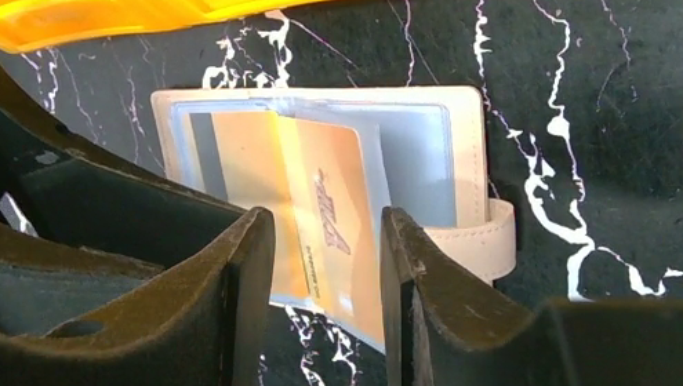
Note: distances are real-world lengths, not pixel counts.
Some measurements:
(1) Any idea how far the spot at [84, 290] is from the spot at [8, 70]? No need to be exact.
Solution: ~236 millimeters.
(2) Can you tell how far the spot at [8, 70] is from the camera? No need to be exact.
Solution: ~345 millimeters.
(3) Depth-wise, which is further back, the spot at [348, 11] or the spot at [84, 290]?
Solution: The spot at [348, 11].
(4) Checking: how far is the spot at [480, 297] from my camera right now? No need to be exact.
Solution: ~88 millimeters.
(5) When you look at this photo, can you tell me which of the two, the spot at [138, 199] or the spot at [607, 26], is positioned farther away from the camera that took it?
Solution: The spot at [138, 199].
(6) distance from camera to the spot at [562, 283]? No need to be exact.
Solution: ~211 millimeters.
